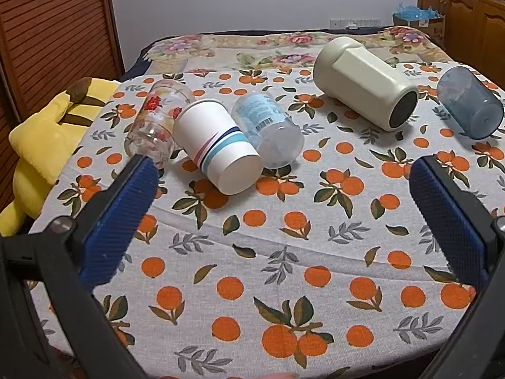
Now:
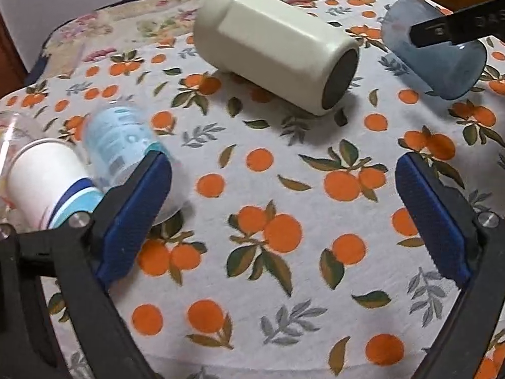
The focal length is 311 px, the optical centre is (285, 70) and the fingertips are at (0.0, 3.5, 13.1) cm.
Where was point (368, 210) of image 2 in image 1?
[405, 185]
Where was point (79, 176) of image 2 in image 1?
[234, 125]
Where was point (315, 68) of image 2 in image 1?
[389, 97]
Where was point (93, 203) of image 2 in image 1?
[244, 140]
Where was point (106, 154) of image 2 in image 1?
[257, 117]
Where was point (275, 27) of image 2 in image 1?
[370, 70]
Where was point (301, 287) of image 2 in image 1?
[357, 214]
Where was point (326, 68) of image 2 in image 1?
[396, 98]
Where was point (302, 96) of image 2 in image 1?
[377, 114]
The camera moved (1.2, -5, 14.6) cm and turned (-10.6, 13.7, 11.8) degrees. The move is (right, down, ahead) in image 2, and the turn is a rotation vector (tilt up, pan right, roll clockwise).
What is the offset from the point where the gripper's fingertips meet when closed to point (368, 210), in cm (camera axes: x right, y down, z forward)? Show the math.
Same point in image 1: (405, 185)
Lens distortion: large, but it mostly cancels out here
With the camera's turn undone = (405, 185) rotated by (10.6, -13.7, -11.8) degrees = (335, 102)
Parallax in y = 102 - 210 = -108 px
Pixels from centre = 102 - 70 = 32 px
Depth = (focal length × move down - pixels from centre × move ahead) / parallax = (311 × (-5) - 32 × 14.6) / (-108) = (-1555 - 467.2) / (-108) = -2022.2 / (-108) = 18.7 cm
Right of the camera ≈ 5.6 cm
Down from the camera ≈ 9.3 cm
From the fingertips = (right, down, depth) - fingertips = (5.6, 9.3, 18.7) - (0.0, 3.5, 13.1) = (5.6, 5.8, 5.6) cm
Between the fingers? no
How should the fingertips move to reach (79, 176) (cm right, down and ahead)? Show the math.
Same point in image 1: (234, 125)
Lens distortion: too large to triangulate
Depth by eye ≈ 15.7 cm
Right of the camera ≈ -13.1 cm
Down from the camera ≈ 6.7 cm
From the fingertips = (right, down, depth) - fingertips = (-13.1, 6.7, 15.7) - (0.0, 3.5, 13.1) = (-13.1, 3.2, 2.6) cm
Between the fingers? no
